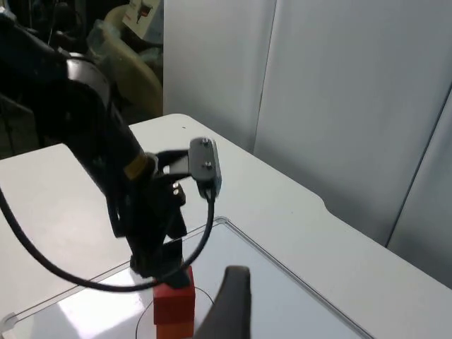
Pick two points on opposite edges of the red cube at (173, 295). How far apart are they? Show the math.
True size ≈ 4.8 cm
Endpoints: (153, 296), (195, 294)
Apparent size = √((195 − 153)² + (296 − 294)²) = 42 px
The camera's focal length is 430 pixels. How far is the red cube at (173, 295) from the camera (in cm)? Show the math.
Depth = focal length × true size / apparent size = 430 × 4.8 / 42 = 49.1 cm
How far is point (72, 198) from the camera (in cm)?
80.5
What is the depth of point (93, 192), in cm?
82.7
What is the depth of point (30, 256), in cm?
67.1
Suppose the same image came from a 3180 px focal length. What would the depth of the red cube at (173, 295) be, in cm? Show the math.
Depth = focal length × true size / apparent size = 3180 × 4.8 / 42 = 363.4 cm
